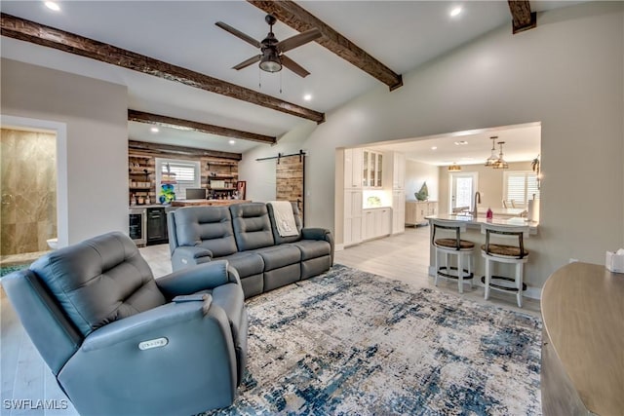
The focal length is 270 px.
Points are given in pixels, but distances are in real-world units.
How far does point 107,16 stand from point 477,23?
437 cm

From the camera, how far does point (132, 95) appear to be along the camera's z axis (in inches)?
180

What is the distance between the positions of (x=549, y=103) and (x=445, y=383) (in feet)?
11.2

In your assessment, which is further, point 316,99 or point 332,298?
point 316,99

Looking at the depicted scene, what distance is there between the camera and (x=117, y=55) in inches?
135

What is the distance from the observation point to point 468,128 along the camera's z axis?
3.89 metres

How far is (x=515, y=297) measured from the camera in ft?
11.0

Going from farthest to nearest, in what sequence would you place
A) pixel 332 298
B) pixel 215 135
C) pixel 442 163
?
pixel 442 163 → pixel 215 135 → pixel 332 298

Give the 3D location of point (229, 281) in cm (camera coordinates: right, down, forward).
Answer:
(-68, 60, 225)

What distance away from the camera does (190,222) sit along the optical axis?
3.32 m

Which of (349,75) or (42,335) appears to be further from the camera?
(349,75)

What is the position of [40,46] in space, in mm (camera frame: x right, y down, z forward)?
(-3343, -1992, 3359)

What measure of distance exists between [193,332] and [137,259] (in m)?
1.00

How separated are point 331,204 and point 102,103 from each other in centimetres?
423

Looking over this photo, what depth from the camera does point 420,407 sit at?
1.61 m

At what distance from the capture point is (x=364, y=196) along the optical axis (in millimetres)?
7316

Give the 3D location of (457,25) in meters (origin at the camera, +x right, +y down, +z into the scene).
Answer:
(1.88, -2.35, 3.51)

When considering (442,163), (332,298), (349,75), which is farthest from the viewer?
(442,163)

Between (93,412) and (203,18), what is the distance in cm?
360

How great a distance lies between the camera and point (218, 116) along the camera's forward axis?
582 cm

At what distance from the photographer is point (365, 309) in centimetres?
291

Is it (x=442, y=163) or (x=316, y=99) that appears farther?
(x=442, y=163)

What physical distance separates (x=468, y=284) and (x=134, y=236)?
6.66 metres
